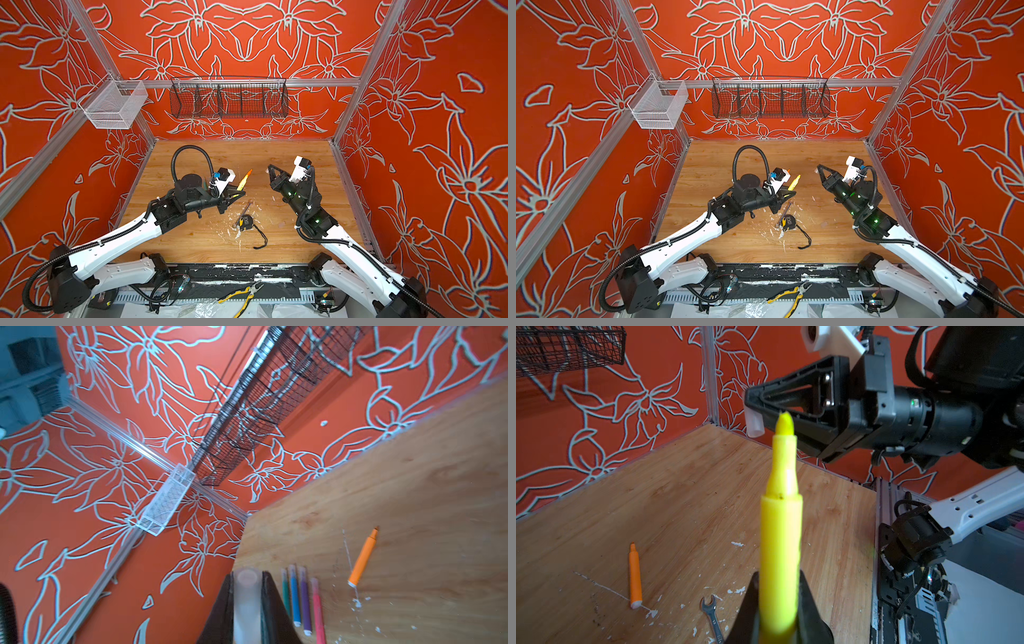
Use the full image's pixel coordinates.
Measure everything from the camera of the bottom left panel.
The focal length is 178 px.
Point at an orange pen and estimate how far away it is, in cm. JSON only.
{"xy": [363, 558], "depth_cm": 35.4}
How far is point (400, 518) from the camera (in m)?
0.346
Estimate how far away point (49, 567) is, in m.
0.543
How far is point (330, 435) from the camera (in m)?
0.547
